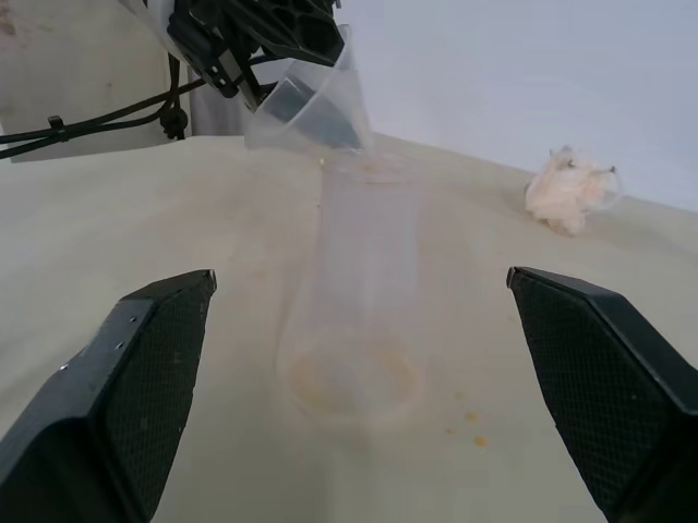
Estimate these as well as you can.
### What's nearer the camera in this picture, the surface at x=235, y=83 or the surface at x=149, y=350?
The surface at x=149, y=350.

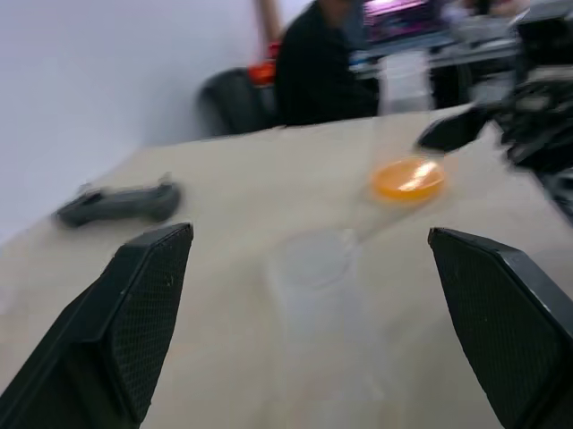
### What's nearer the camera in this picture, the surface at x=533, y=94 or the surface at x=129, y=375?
The surface at x=129, y=375.

